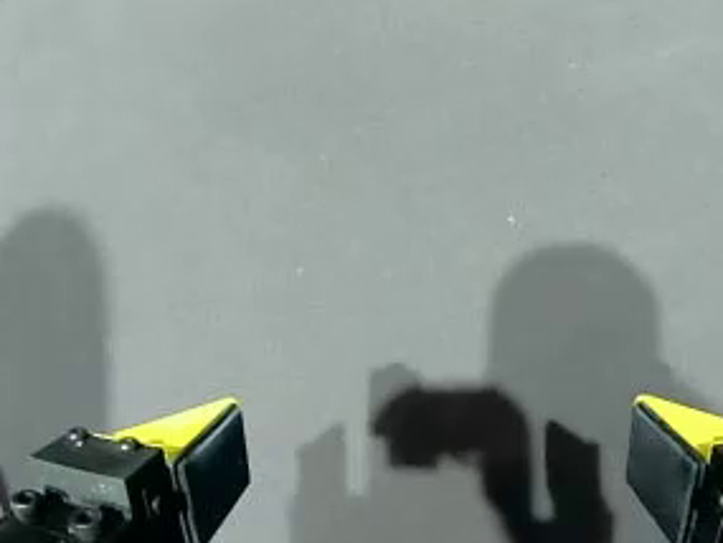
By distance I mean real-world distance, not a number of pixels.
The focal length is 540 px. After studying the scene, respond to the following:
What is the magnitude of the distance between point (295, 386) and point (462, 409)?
0.07 meters

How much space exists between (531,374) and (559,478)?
4.7 cm

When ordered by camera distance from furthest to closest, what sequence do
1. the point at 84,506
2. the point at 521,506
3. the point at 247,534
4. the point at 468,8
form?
the point at 468,8, the point at 247,534, the point at 521,506, the point at 84,506

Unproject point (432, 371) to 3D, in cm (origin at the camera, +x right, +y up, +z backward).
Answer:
(2.9, -4.3, -22.5)

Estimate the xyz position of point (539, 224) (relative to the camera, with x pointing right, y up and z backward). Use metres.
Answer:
(0.078, 0.020, -0.227)

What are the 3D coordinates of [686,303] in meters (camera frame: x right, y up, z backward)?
(0.140, -0.017, -0.203)

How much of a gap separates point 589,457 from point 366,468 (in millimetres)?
95

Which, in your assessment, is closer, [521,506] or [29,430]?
[521,506]

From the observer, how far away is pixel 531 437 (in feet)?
0.69

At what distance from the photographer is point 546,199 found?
0.23 metres

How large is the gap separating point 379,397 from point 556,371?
0.08 meters

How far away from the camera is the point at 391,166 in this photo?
0.818 feet

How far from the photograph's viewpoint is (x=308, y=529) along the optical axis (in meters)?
0.22

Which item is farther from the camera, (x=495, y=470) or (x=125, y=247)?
(x=125, y=247)

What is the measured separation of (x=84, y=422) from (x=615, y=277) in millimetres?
279

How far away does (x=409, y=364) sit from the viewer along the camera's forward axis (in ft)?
0.75

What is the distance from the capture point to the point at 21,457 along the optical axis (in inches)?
10.55

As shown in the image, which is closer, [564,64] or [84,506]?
[84,506]

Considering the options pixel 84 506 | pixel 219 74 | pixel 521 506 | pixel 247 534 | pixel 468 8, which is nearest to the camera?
pixel 84 506

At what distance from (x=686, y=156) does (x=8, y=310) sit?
1.296ft

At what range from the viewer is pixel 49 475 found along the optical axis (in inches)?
2.91

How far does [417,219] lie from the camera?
0.789 feet

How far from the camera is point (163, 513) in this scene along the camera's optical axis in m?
0.08
